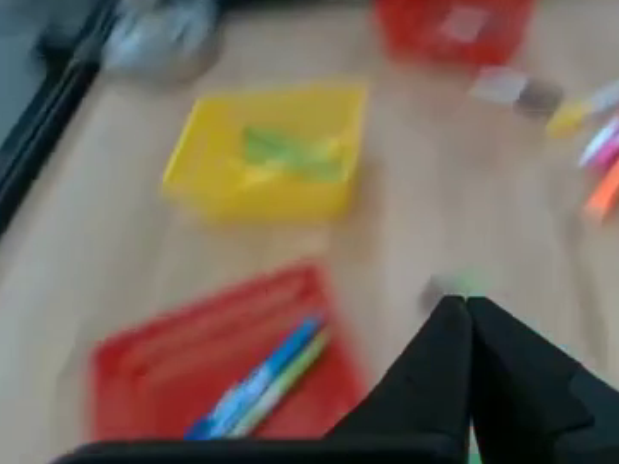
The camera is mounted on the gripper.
**What's the depth to point (525, 370) in cm? No need to be exact. Tell me briefly.**
7 centimetres from the camera.

**Could you estimate how far point (184, 197) is from the camera in cm? No need to be exact. Tell me briefly.**
That's 47 centimetres.

**Of point (503, 35) and point (564, 232), which one is farther from the camera? Tell me briefly.**
Looks like point (503, 35).

**the depth at point (156, 100) in cm? No need to be exact. Tell me briefly.**
Roughly 63 centimetres from the viewpoint.

